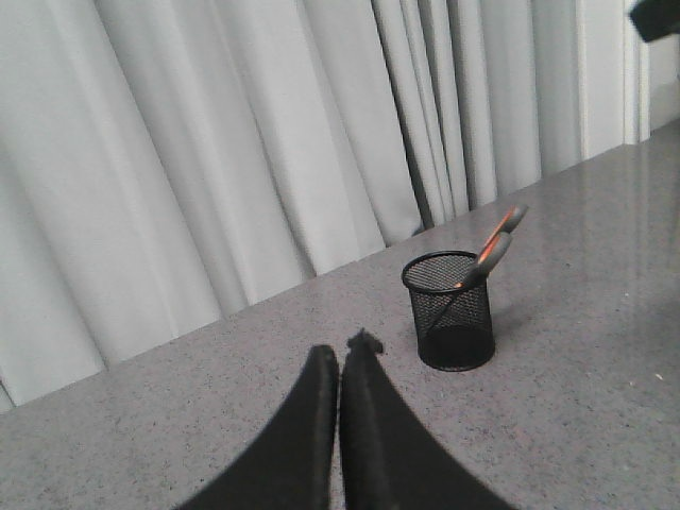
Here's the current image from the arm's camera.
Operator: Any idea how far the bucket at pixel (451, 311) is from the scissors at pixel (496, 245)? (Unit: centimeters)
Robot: 7.9 centimeters
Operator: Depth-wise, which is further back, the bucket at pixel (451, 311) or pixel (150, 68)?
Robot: Pixel (150, 68)
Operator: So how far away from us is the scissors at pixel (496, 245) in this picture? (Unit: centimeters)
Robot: 48.5 centimeters
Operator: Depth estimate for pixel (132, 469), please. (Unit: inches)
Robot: 19.6 inches
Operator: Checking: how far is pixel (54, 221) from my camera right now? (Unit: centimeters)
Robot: 61.4 centimeters
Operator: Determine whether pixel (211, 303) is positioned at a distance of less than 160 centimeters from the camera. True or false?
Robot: True
